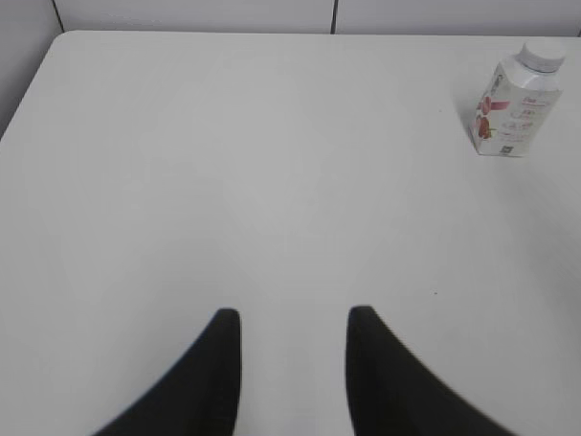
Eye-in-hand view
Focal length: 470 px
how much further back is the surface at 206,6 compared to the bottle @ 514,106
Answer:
16.7 centimeters
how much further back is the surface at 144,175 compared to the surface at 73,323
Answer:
10.3 centimeters
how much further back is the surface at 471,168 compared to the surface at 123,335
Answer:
13.3 centimeters
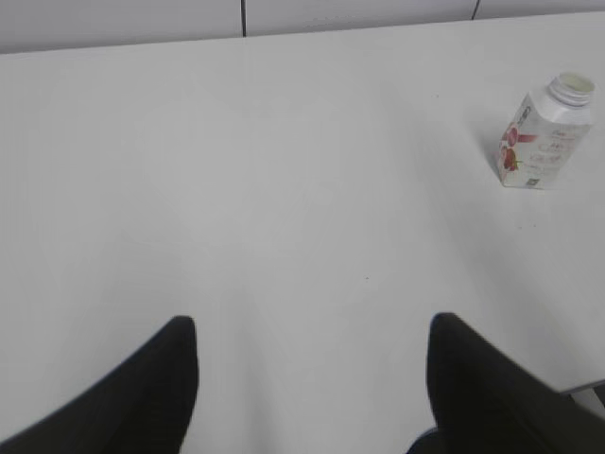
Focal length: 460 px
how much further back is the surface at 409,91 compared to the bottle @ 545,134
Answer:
15.5 centimeters
